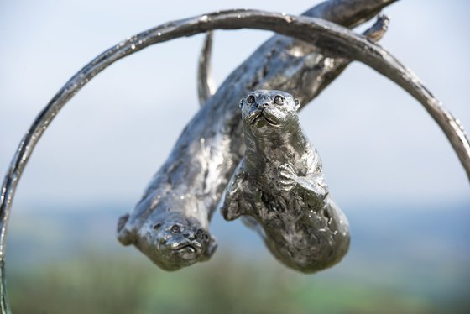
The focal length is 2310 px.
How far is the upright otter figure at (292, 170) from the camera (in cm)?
407.6
